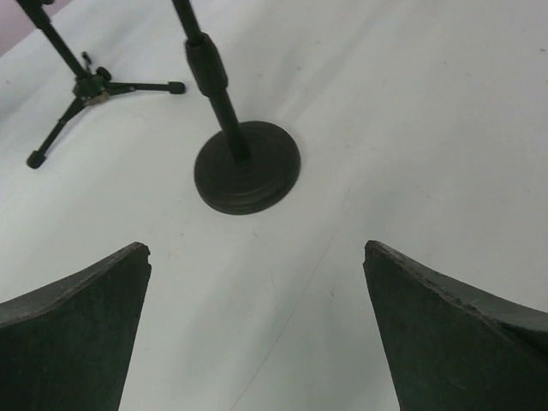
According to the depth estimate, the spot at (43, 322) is 7.4 cm from the camera.
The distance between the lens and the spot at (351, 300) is 28.8 cm.
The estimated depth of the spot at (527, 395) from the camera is 6.4 cm.
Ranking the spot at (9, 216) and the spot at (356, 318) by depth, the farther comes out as the spot at (9, 216).
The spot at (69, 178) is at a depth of 42.2 cm.
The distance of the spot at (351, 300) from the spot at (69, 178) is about 34.5 cm.
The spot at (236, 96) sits 44.1 cm from the camera.
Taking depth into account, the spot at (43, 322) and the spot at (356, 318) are 24.2 cm apart.
